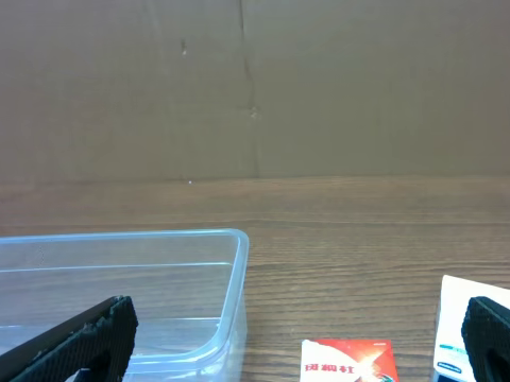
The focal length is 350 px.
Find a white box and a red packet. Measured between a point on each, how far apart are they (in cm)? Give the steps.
White box: at (461, 290), depth: about 30.2 cm
Red packet: at (338, 360), depth: about 25.4 cm
Gap across the image: about 12.1 cm
Depth gap = 30.2 - 25.4 = 4.8 cm
Straight-line distance = sqrt(gap across the image^2 + depth gap^2) = sqrt(12.1^2 + 4.8^2) = 13.0 cm
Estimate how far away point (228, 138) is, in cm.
60.8
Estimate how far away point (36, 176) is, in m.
0.668
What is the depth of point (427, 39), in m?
0.518
